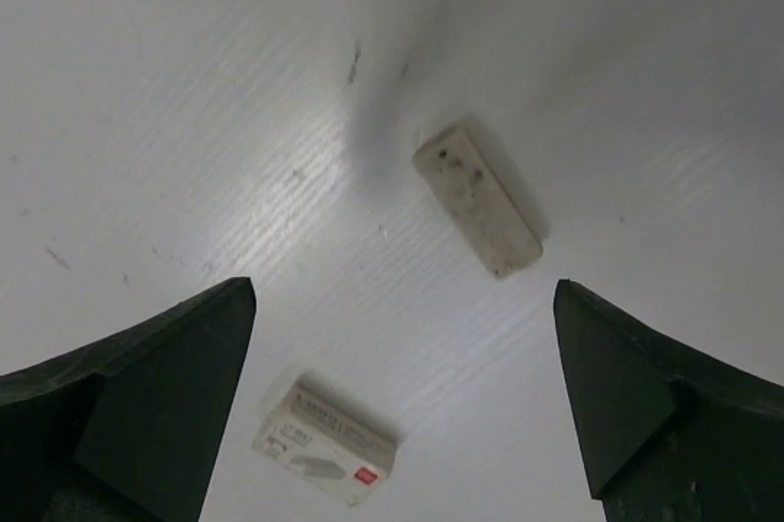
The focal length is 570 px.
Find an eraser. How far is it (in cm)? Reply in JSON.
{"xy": [477, 200], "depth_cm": 19.7}
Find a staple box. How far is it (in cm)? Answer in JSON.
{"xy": [325, 442], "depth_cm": 23.5}
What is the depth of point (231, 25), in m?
0.19
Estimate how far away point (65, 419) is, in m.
0.07
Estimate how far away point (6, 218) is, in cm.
22.4
